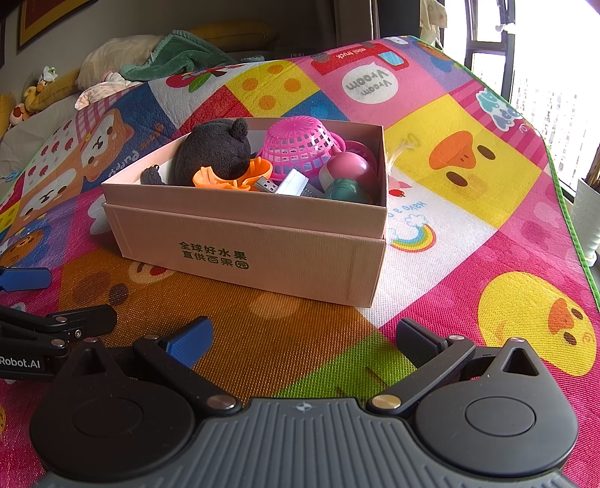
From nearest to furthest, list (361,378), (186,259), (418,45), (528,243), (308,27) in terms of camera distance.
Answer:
(361,378), (186,259), (528,243), (418,45), (308,27)

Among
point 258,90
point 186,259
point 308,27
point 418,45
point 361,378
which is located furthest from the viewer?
point 308,27

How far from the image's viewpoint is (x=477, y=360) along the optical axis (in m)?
0.075

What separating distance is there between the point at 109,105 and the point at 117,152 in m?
0.144

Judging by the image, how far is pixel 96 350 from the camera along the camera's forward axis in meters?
0.066

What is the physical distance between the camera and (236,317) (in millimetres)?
162

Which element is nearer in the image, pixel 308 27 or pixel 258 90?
pixel 258 90

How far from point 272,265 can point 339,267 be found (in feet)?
0.128

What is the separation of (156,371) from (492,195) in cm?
37.0

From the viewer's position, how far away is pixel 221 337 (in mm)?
150

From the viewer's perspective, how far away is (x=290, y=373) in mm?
134

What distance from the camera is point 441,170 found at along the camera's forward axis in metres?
0.323

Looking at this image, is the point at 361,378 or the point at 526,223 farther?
the point at 526,223

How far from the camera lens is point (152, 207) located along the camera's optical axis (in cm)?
15.9

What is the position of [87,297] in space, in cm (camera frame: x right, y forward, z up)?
(-16.8, 16.8, -3.4)

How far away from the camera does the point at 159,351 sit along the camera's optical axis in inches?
2.95

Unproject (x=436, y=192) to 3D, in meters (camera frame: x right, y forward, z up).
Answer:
(0.157, 0.297, 0.072)

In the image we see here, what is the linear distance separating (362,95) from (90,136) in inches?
20.11

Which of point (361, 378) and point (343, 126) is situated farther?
point (343, 126)

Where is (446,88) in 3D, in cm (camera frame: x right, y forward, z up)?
(24.0, 36.1, 27.7)

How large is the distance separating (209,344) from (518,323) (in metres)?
0.201

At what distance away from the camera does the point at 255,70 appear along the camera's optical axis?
1.125 feet

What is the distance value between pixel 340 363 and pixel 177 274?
0.129 m
